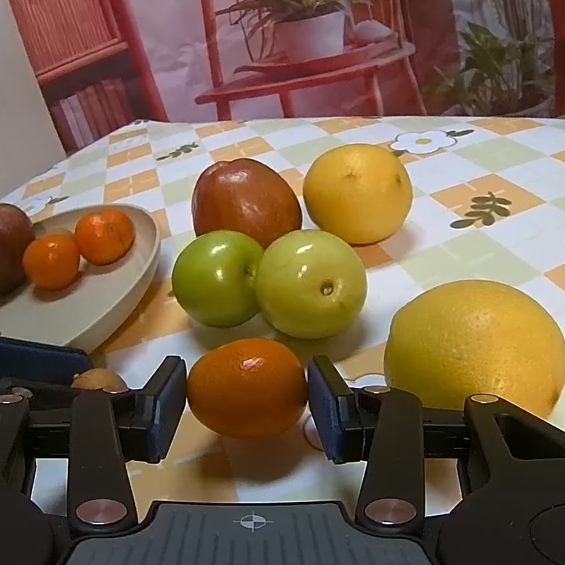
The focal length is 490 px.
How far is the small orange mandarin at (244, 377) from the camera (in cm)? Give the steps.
True size ≈ 3.1 cm
Edges: (240, 339), (251, 439)
Apparent size = √((251 - 240)² + (439 - 339)²) = 101 px
Depth = focal length × true size / apparent size = 490 × 3.1 / 101 = 15.0 cm
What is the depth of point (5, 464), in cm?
6.6
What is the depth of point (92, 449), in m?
0.073
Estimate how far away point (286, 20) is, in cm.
86.1
